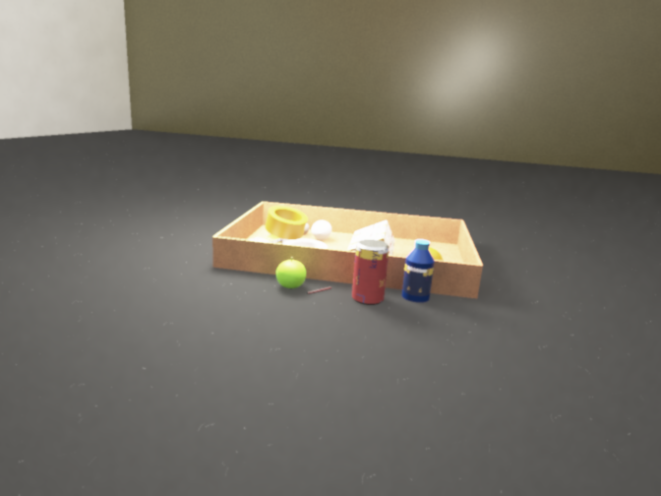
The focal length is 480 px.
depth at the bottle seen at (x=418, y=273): 0.98 m
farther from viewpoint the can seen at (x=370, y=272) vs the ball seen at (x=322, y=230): the ball
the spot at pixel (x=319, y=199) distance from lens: 1.92 m
